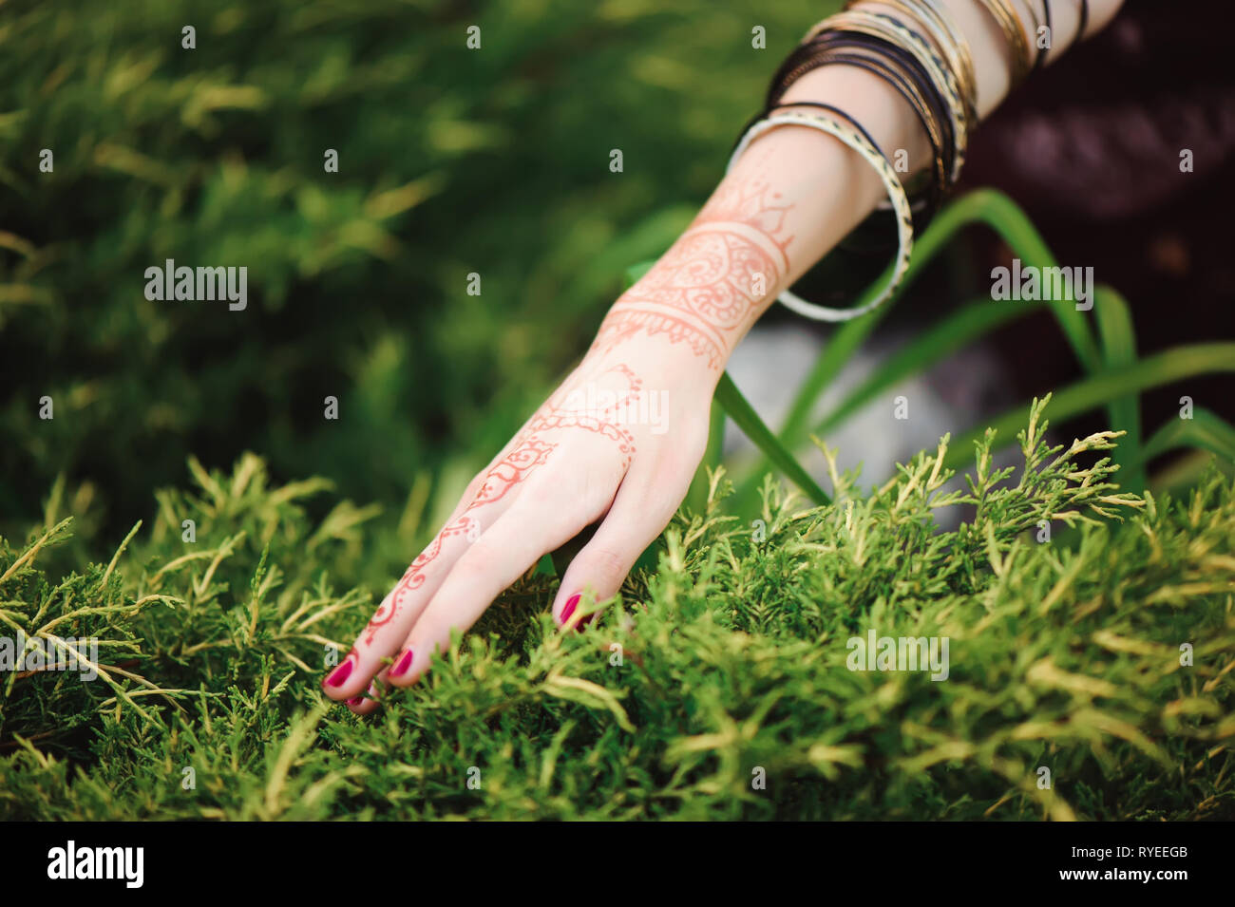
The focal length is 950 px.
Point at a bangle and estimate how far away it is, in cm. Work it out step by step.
Pixel: (888, 182)
Opposite edges: (811, 114), (881, 304)
Size in pixels = √((881 − 811)² + (304 − 114)²) = 202 px
Actual size ≈ 6.5 cm
Distance from the camera = focal length × actual size / size in pixels = 950 × 6.5 / 202 = 30.6 cm
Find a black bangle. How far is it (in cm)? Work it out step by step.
Pixel: (890, 74)
Opposite edges: (814, 37), (952, 156)
Size in pixels = √((952 − 814)² + (156 − 37)²) = 182 px
Actual size ≈ 6.0 cm
Distance from the camera = focal length × actual size / size in pixels = 950 × 6.0 / 182 = 31.3 cm
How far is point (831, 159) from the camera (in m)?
0.31
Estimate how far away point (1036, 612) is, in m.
0.22
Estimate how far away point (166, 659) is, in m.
0.29
